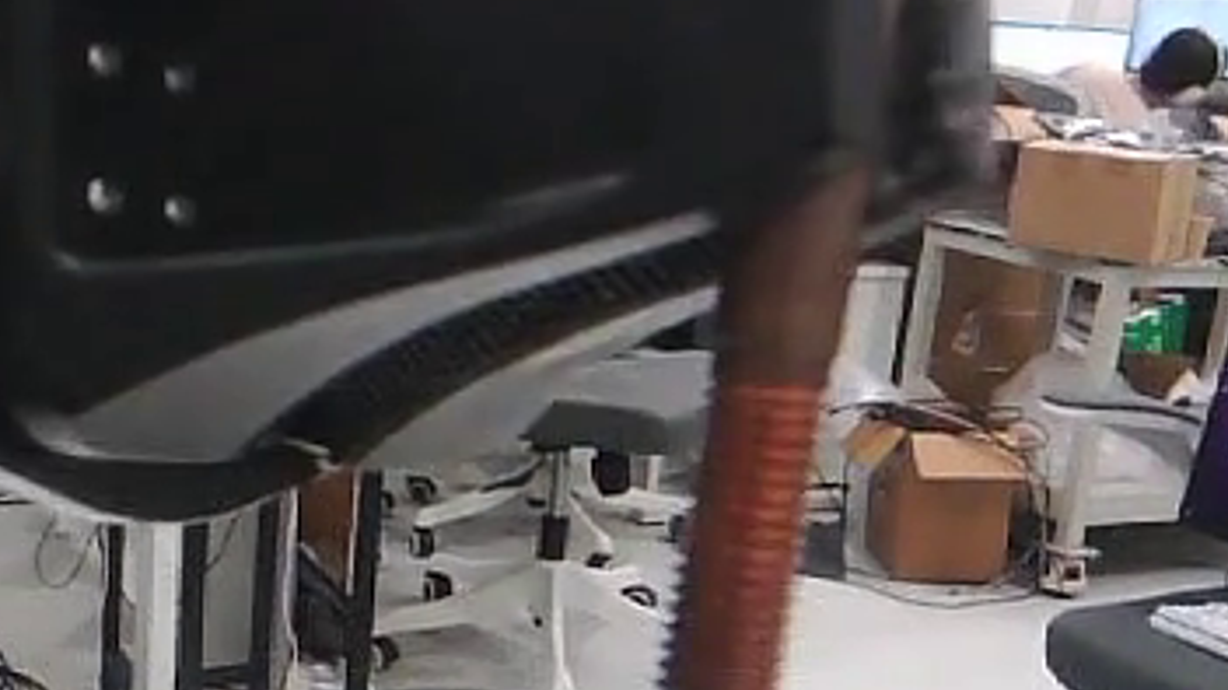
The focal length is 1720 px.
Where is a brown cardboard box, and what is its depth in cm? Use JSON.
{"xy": [1114, 204], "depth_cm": 327.4}
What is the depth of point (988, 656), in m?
3.107
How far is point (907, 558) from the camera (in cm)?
347.0
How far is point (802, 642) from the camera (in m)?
3.117
